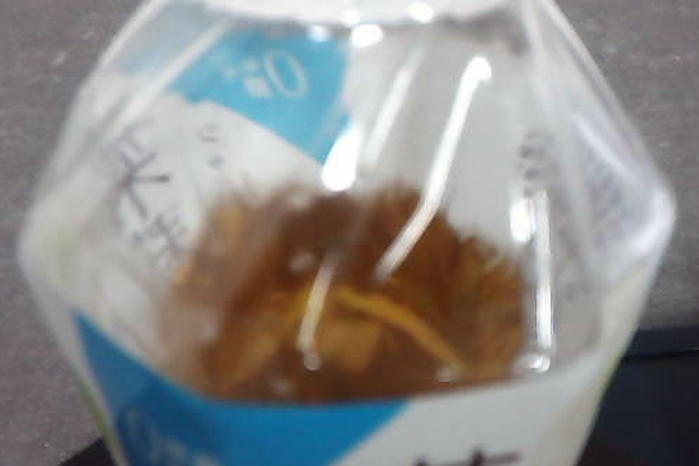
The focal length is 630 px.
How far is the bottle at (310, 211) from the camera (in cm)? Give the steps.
Real span ≈ 29.9 cm
Endpoints: (30, 211), (673, 211)
Apparent span = 673 − 30 = 643 px
Depth = focal length × real span ÷ apparent span = 630 × 29.9 ÷ 643 = 29.3 cm
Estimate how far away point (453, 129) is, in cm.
37.4
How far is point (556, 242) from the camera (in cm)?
31.0
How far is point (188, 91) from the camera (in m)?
0.369
